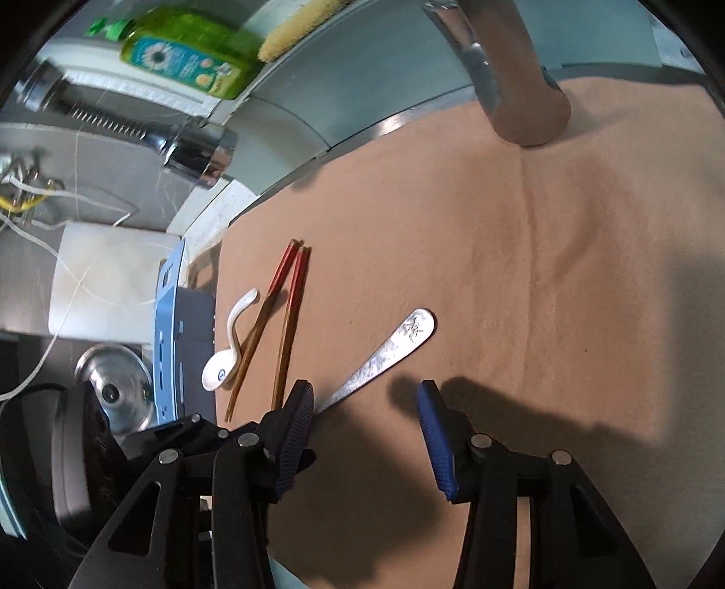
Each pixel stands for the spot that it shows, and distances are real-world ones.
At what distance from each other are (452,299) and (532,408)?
6.4 centimetres

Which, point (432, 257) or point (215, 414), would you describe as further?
point (215, 414)

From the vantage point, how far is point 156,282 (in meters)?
0.545

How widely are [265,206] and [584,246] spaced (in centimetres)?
27.5

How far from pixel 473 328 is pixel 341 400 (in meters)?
0.092

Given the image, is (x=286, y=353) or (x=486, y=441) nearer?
(x=486, y=441)

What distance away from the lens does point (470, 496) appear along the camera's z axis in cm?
6.1

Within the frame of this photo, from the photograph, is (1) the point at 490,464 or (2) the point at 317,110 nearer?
(1) the point at 490,464

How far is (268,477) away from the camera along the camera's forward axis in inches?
2.57

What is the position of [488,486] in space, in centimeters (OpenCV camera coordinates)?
(3.2, 4.4, 5.6)

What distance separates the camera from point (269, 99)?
182 millimetres

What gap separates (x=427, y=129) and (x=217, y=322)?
0.318 m

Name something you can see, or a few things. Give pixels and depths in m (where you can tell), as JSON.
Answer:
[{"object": "cloth", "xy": [520, 271], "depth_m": 0.110}, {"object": "blue rack", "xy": [169, 326]}, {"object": "chrome faucet", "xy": [512, 91]}, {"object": "metal spoon", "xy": [389, 349], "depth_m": 0.150}, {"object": "white ceramic spoon", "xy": [226, 354]}, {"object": "green soap bottle", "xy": [181, 49]}]

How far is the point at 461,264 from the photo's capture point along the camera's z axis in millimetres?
129

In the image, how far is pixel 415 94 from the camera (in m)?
0.179

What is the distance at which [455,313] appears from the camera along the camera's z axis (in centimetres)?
12.9

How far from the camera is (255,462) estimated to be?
0.232 feet

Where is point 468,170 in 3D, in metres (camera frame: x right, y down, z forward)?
(0.056, -0.077, 0.128)
